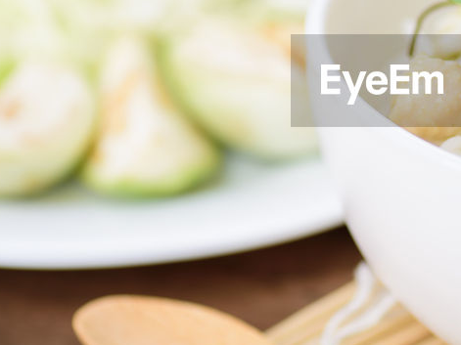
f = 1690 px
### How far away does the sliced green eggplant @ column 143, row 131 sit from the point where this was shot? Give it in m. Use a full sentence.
From the viewpoint of this photo, the sliced green eggplant @ column 143, row 131 is 0.463 m away.

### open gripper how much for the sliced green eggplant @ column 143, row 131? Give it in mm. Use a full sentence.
The span of the sliced green eggplant @ column 143, row 131 from edge to edge is 27 mm.

